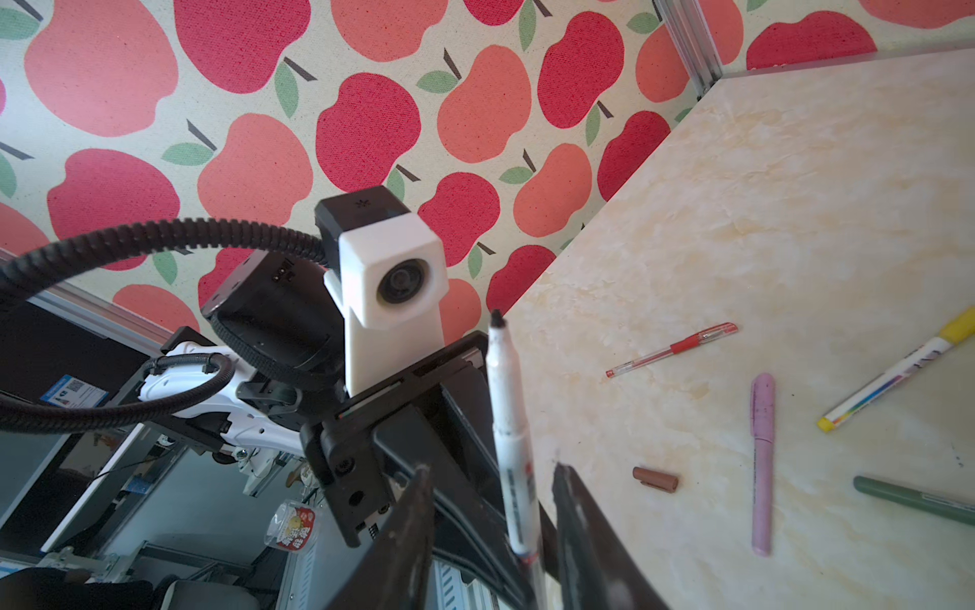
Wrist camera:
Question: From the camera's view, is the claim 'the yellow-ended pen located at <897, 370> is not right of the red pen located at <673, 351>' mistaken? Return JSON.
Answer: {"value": "yes"}

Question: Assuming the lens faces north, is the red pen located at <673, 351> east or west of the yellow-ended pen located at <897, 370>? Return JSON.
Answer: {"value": "west"}

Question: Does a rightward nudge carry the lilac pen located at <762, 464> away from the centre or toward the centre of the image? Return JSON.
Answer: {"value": "away from the centre"}

